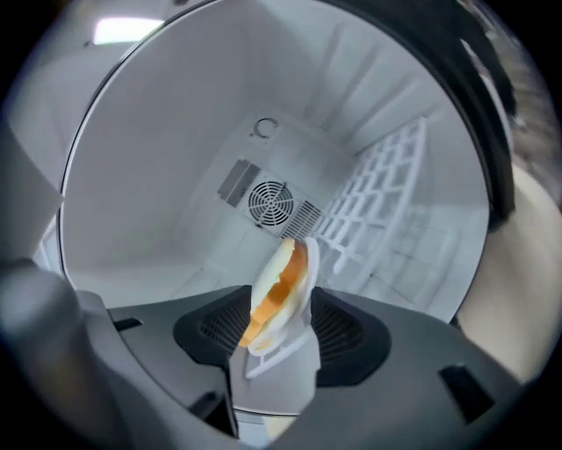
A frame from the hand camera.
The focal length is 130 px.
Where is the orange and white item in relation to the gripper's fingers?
The orange and white item is between the gripper's two dark fingers.
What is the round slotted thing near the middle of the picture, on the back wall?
It is a round fan grille.
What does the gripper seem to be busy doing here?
Moving a held item at a fridge-like compartment
The point at [308, 217] or the point at [163, 189]: which one is farther away from the camera?
point at [308, 217]
Which is farther away in this picture, the point at [230, 302] or the point at [287, 115]?
point at [287, 115]
The fan grille at [270, 204] and the point at [359, 251]: which is further from the camera?
fan grille at [270, 204]
